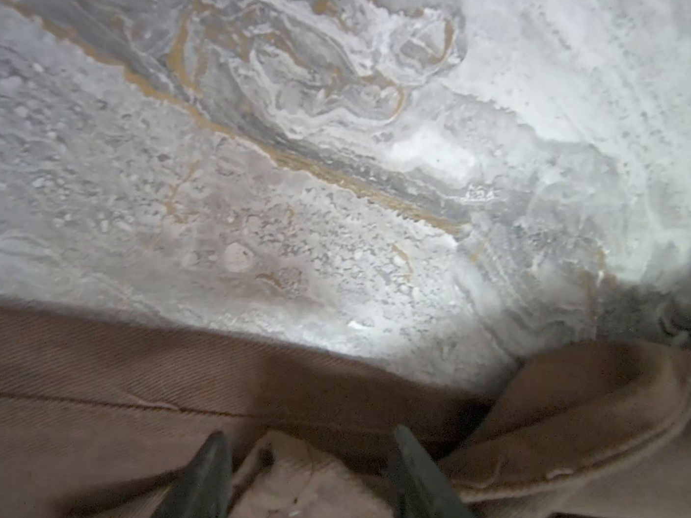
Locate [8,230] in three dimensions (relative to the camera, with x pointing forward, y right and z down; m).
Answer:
(0.093, -0.108, -0.009)

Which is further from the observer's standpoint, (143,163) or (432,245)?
(432,245)

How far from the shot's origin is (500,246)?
0.474 feet

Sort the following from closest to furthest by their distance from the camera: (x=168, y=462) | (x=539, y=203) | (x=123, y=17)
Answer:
(x=123, y=17)
(x=168, y=462)
(x=539, y=203)

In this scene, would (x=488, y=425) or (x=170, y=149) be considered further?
(x=488, y=425)

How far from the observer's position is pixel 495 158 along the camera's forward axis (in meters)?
0.136

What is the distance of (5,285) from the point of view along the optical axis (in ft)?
0.315

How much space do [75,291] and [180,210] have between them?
0.144 ft

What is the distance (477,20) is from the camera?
124mm

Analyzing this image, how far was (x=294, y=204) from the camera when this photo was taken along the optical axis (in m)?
0.118

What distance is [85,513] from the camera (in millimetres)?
115

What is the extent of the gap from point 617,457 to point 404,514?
8.3 cm

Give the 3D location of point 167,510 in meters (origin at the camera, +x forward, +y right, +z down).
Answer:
(0.062, -0.036, 0.047)

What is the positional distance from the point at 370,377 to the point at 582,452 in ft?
0.240

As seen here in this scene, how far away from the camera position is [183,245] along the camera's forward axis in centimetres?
10.9

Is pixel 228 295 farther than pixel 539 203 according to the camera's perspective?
No

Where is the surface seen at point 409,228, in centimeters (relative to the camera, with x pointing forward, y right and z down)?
(13.2, 2.3, -1.1)

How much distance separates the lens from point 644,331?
6.93 inches

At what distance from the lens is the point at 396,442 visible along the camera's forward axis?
0.291ft

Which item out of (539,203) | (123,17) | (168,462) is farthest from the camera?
(539,203)

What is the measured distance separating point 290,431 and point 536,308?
4.60 inches

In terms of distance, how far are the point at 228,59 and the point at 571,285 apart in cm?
16.4

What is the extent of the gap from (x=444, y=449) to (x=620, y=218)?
121 millimetres
